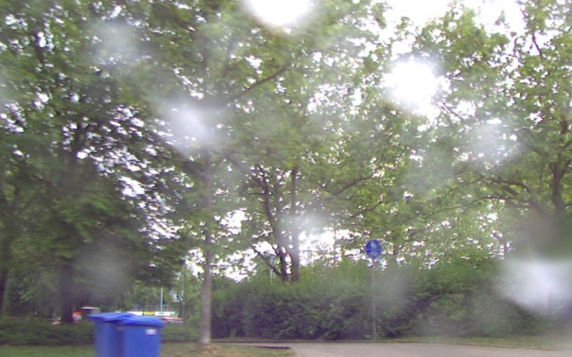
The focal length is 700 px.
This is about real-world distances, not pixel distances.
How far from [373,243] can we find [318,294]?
292 centimetres

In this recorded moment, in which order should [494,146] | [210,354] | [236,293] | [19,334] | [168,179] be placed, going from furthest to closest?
[236,293] > [494,146] > [168,179] > [19,334] > [210,354]

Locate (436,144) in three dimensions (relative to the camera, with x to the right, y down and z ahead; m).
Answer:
(4.18, -0.88, 20.12)

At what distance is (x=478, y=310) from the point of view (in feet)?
69.4

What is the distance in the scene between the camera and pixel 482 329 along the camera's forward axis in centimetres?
2101

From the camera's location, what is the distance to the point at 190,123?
15.4 m

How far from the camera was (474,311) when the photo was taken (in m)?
21.2

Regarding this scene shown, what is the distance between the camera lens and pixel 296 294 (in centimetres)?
2359

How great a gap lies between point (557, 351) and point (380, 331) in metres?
5.29

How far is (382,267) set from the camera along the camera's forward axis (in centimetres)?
2110

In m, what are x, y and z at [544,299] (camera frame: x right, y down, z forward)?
(8.21, 3.70, 22.36)

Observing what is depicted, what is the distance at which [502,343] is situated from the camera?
1760 centimetres

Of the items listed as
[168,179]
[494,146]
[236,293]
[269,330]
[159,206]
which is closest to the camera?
[168,179]

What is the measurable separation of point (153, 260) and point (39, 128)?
451cm

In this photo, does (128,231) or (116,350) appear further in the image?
(128,231)

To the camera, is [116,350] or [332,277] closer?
[116,350]

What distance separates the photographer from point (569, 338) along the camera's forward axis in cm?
1962

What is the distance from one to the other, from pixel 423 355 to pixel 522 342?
4382mm

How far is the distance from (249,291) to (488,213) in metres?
20.6

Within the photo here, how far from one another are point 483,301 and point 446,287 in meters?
1.32

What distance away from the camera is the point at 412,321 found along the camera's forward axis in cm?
2092

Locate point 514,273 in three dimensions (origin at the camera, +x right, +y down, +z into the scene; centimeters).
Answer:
(704, 284, 2178)
